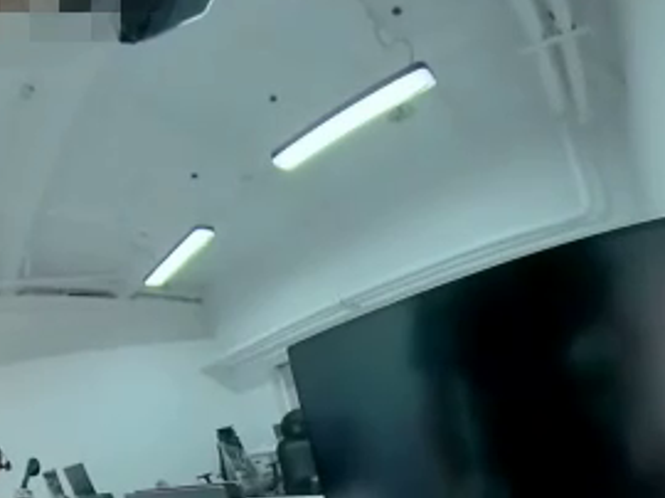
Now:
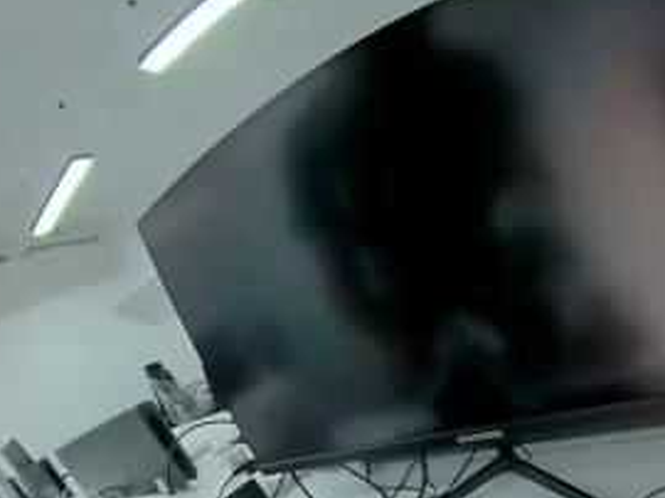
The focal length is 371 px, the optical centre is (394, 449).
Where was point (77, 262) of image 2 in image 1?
[177, 317]
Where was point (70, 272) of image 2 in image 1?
[170, 325]
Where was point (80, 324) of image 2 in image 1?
[167, 373]
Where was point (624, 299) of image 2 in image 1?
out of view
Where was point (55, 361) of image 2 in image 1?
[136, 401]
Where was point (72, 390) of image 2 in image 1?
[145, 432]
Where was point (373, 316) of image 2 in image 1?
[496, 495]
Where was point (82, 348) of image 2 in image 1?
[164, 396]
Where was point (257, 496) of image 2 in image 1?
out of view
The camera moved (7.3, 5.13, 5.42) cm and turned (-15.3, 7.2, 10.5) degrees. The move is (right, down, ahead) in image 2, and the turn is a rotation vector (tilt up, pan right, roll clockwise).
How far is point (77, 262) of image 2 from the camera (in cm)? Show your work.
Match in image 1: (177, 317)
Lens distortion: too large to triangulate
Estimated depth ≈ 323.4 cm
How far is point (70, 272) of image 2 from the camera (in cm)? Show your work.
Match in image 1: (170, 325)
Lens distortion: too large to triangulate
Estimated depth ≈ 317.7 cm
